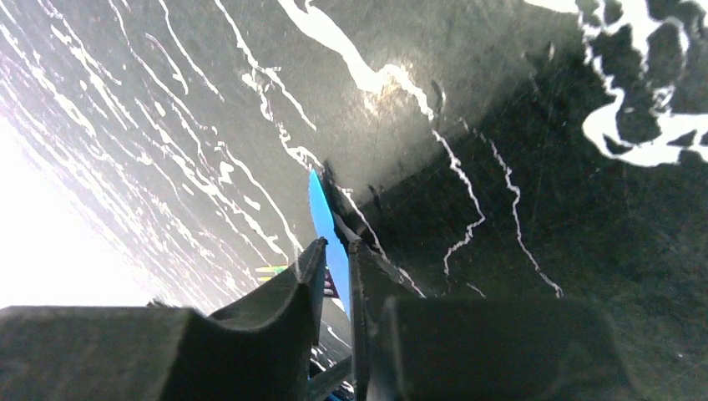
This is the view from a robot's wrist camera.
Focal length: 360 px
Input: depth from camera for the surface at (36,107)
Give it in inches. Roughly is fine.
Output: 13 in.
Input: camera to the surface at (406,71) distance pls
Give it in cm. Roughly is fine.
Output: 9 cm.
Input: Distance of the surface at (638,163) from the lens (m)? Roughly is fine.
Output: 0.07 m.
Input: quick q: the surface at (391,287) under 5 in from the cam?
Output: Yes.
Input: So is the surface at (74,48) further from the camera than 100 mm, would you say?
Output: Yes.
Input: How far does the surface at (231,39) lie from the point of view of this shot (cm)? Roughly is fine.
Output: 12 cm.
